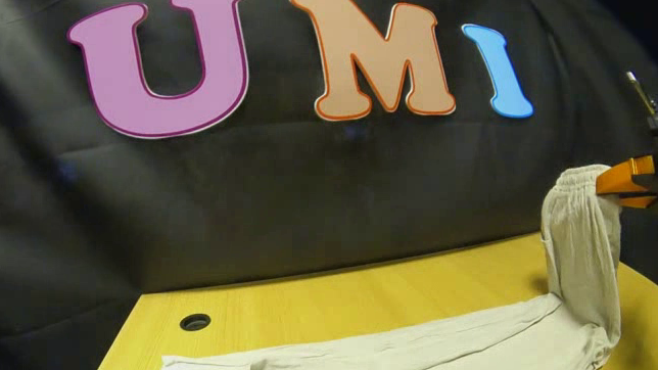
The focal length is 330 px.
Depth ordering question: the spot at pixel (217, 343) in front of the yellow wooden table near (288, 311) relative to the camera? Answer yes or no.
Yes
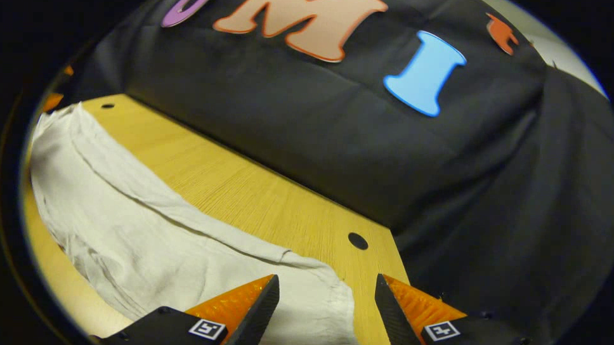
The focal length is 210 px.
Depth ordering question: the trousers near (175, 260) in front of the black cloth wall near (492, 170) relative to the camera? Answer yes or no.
Yes
